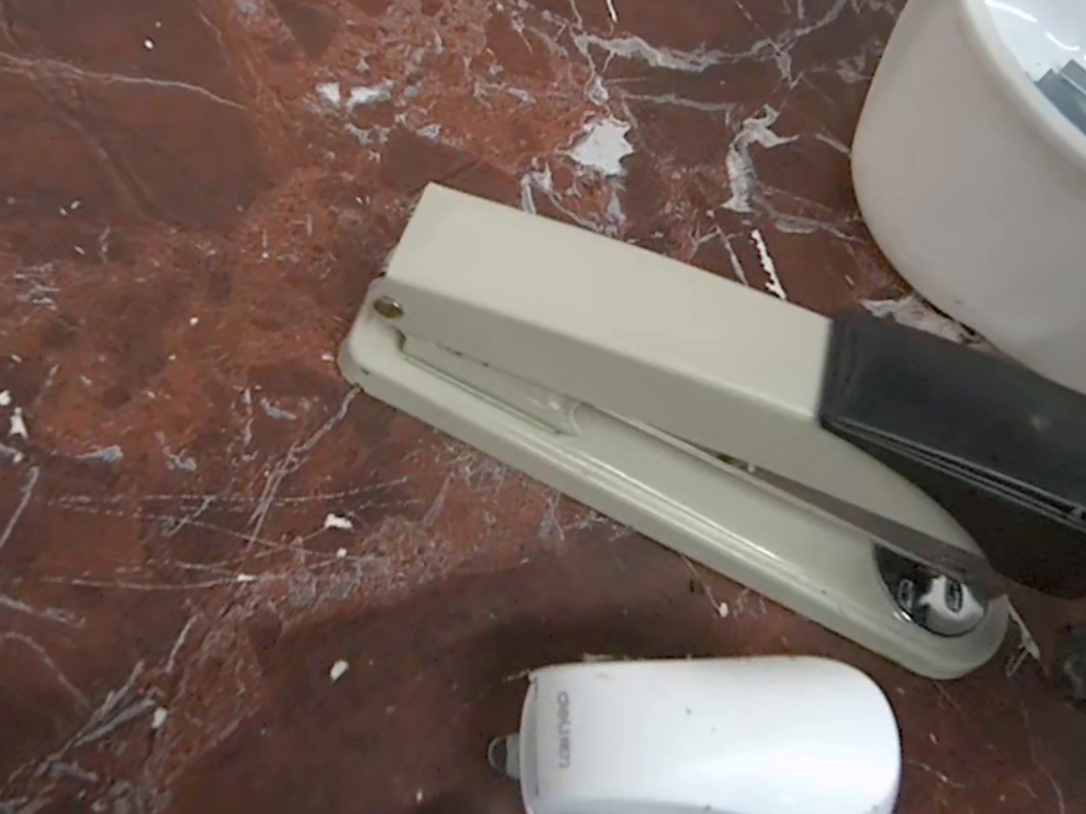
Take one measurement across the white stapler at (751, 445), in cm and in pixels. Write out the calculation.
Physical size ≈ 5.3 cm
Edge pixels: (695, 558), (817, 314)
Apparent size = √((817 - 695)² + (558 - 314)²) = 273 px
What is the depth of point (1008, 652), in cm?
22.1
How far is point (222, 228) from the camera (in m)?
0.21
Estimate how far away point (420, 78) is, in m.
0.25
